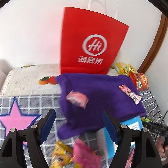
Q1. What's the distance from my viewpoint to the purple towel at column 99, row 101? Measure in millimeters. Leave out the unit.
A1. 287

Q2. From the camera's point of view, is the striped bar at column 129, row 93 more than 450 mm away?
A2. no

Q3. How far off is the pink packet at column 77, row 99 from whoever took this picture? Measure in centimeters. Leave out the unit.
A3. 23.8

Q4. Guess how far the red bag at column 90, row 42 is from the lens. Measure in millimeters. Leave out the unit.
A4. 235

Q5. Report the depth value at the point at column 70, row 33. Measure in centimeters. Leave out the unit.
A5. 19.9

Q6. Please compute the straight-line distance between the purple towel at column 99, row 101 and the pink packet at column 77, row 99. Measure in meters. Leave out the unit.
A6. 0.094

